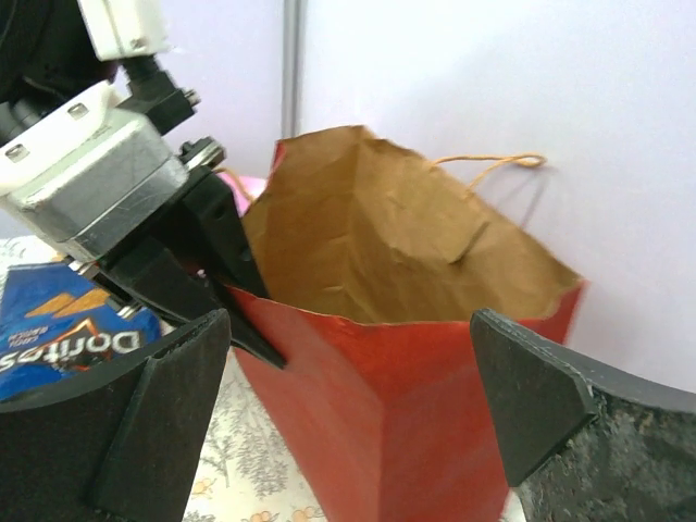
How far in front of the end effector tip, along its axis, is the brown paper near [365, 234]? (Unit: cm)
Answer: Around 23.4 cm to go.
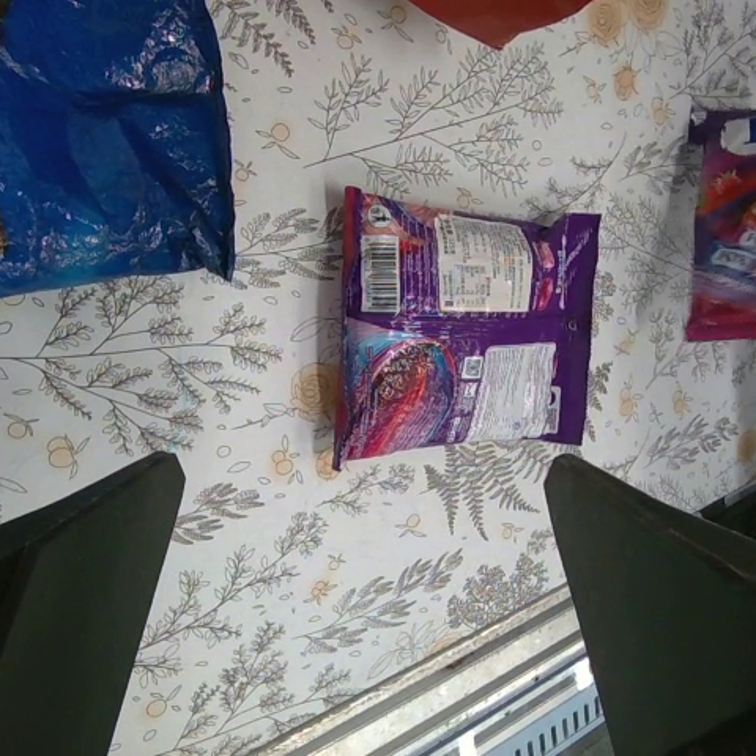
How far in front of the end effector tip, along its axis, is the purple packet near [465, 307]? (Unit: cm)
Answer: Around 14.5 cm to go.
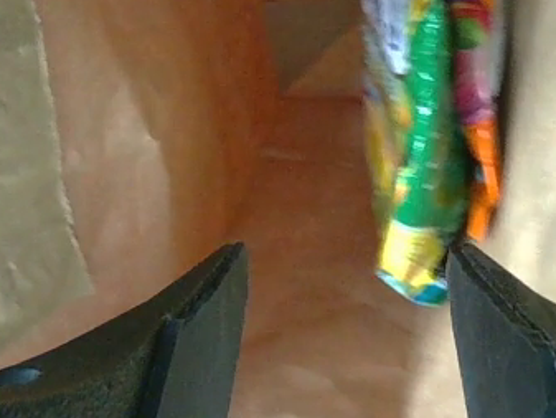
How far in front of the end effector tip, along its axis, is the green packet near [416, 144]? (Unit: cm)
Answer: Around 7.5 cm to go.
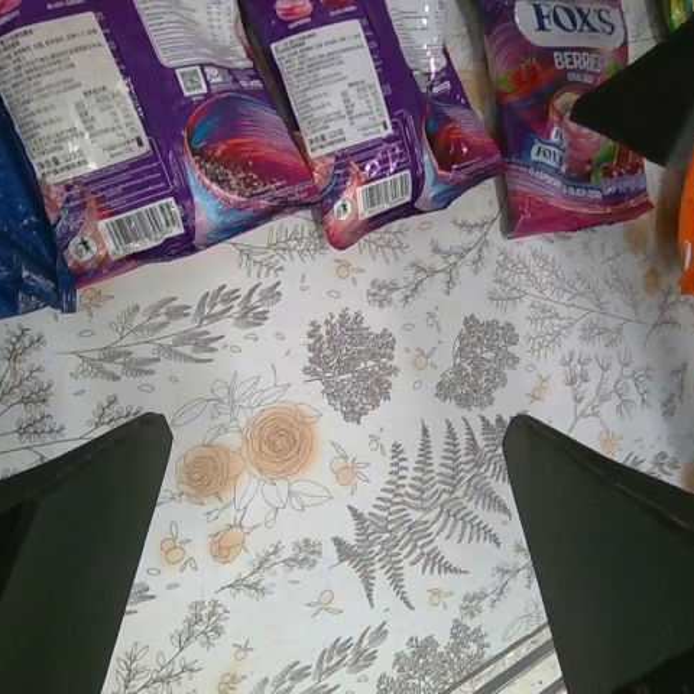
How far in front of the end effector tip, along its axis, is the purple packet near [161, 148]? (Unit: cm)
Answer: Around 14.9 cm to go.
